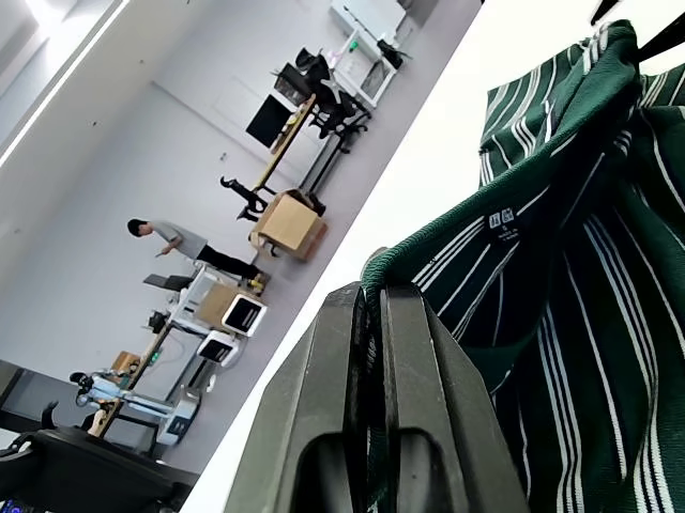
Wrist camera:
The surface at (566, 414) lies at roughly 15.4 centimeters from the camera.
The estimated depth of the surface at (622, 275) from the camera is 16.8 centimeters.
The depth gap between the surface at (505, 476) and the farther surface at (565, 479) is 9.1 centimeters.
